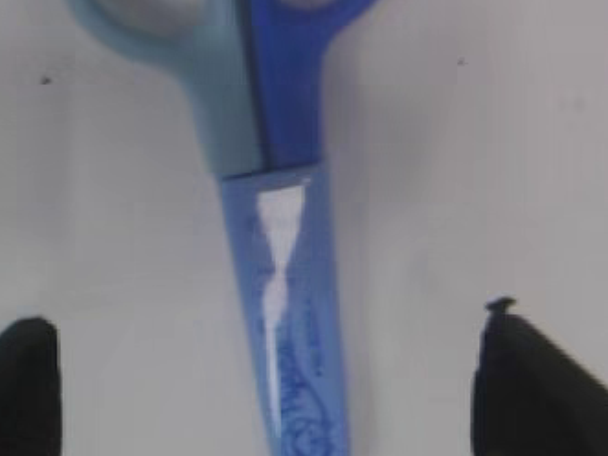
Query: How far is it, along the gripper's heading, from the fingertips to the scissors? A rough figure will do.
Result: 4 cm.
Query: For the gripper to line up with the scissors, what vertical move in the gripper frame is needed? A rough figure will do.
Result: Up by 3 cm.
